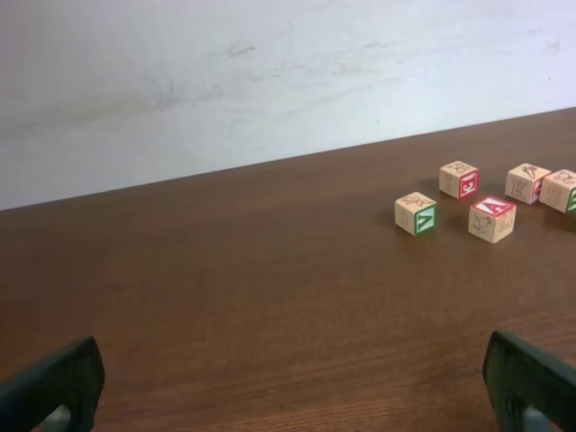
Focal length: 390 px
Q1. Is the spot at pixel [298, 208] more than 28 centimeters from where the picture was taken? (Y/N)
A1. Y

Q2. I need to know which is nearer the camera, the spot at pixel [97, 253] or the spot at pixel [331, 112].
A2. The spot at pixel [97, 253], by the look of it.

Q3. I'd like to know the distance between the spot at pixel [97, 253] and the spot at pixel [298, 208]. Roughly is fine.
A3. Estimated: 25 centimeters.

